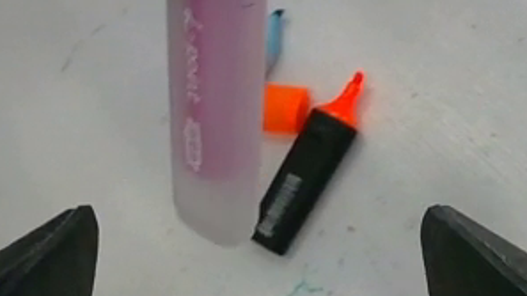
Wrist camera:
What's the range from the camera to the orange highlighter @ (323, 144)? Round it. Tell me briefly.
The orange highlighter @ (323, 144) lies at roughly 34 cm from the camera.
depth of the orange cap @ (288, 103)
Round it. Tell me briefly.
The estimated depth of the orange cap @ (288, 103) from the camera is 36 cm.
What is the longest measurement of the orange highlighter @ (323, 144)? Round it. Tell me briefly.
The maximum extent of the orange highlighter @ (323, 144) is roughly 10 cm.
